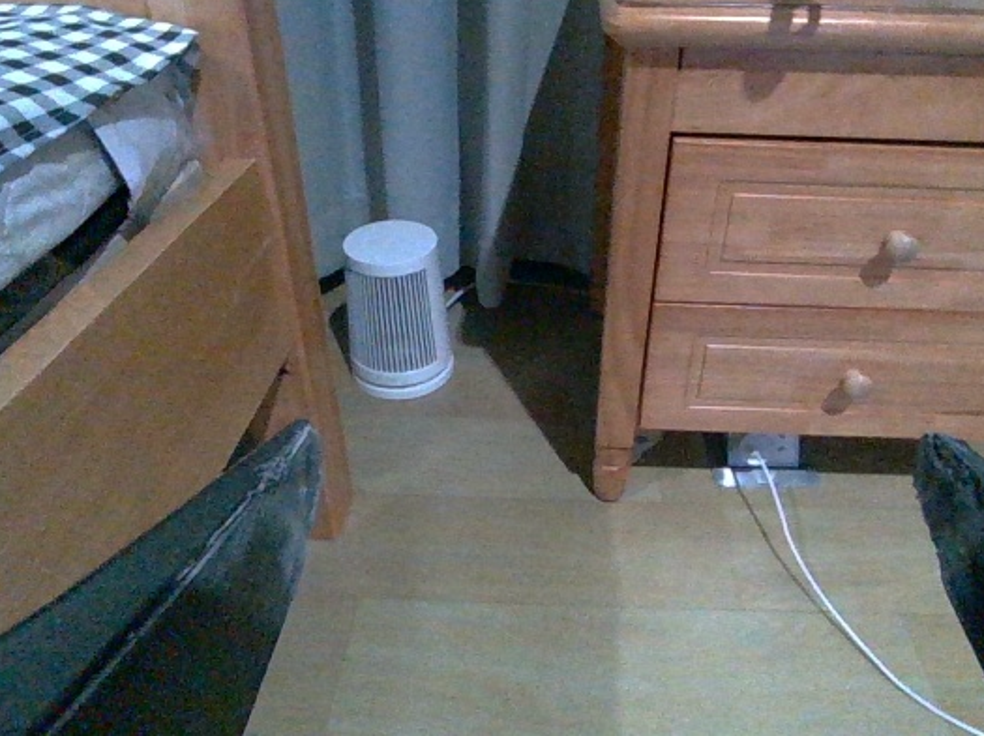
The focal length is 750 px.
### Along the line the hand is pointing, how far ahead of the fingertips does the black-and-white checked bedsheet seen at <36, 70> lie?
30 centimeters

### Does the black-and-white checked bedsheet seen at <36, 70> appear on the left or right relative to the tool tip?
left

